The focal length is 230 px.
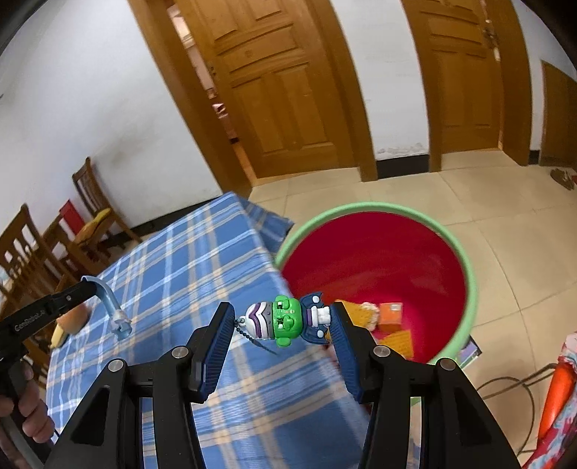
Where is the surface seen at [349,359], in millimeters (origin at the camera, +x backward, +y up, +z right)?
(-74, -46, 23)

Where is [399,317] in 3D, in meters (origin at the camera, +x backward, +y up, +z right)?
(-0.363, -0.147, 0.203)

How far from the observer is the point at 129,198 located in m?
1.548

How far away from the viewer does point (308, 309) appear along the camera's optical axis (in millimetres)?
114

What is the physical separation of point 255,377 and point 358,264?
0.250 m

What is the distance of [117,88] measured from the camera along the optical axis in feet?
3.087

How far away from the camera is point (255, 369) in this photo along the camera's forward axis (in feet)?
0.560

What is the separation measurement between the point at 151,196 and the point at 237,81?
106.0 centimetres

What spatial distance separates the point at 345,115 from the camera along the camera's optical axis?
48.70 inches

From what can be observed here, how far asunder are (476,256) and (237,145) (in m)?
1.787

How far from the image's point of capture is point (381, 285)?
39.0 cm

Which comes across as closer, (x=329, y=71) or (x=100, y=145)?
(x=329, y=71)

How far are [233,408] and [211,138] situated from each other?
139.4 cm

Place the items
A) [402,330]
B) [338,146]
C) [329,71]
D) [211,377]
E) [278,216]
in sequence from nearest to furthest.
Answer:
[211,377] → [402,330] → [278,216] → [329,71] → [338,146]

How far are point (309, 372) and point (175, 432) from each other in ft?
0.463

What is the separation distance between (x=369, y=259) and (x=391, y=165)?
3.600 ft

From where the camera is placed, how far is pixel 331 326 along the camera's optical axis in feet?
0.342

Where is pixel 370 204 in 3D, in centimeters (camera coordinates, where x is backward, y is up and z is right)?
(-29.9, 4.1, 11.2)

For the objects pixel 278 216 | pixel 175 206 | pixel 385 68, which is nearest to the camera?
pixel 278 216

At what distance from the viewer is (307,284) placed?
34.2 cm

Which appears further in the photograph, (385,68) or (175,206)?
(175,206)

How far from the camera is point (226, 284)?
259 millimetres

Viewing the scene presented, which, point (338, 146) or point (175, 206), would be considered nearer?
point (338, 146)
